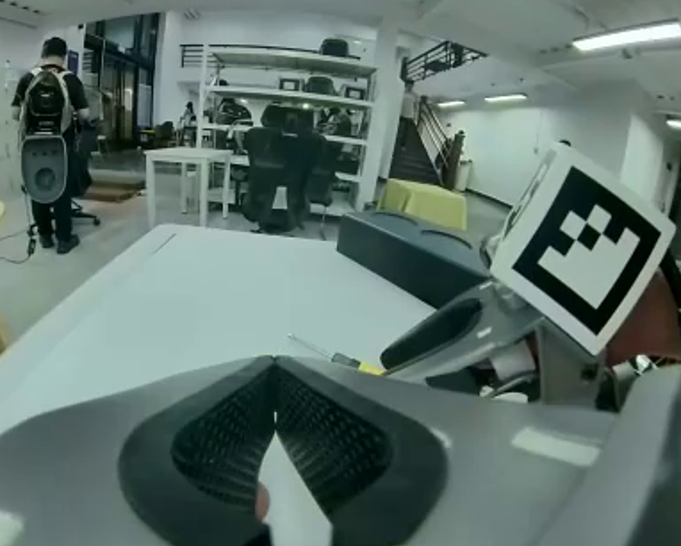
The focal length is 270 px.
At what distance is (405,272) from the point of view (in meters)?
0.393

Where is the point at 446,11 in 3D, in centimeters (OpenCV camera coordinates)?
(160.2, -324.9, 253.1)

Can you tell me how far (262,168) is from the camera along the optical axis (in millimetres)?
1602

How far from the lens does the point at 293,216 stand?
1.827 meters

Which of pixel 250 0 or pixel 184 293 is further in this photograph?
pixel 250 0

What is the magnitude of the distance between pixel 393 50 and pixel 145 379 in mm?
4122

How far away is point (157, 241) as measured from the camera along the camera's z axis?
37.0cm

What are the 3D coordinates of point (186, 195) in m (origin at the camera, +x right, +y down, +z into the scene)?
(-1.788, -0.888, 2.706)

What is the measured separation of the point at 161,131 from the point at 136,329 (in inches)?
253.41

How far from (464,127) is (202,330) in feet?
23.451

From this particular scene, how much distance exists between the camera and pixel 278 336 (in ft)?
0.900

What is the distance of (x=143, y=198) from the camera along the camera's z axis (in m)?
2.786

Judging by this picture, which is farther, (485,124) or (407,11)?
(485,124)

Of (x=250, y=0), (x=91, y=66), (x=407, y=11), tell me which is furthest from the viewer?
(x=91, y=66)

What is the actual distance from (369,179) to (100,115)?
557.0 centimetres

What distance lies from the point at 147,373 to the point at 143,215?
3.049 metres

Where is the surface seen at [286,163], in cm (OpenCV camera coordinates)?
(-33.5, -70.8, 161.3)

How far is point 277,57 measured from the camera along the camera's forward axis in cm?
232.3

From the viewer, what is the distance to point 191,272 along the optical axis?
329 millimetres

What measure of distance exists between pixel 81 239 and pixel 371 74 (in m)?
3.644

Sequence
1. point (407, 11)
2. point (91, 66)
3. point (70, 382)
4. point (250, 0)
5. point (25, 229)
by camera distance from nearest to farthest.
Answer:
point (70, 382) < point (25, 229) < point (250, 0) < point (407, 11) < point (91, 66)

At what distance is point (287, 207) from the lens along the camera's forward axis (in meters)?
1.783

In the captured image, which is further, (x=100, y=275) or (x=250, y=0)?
(x=250, y=0)
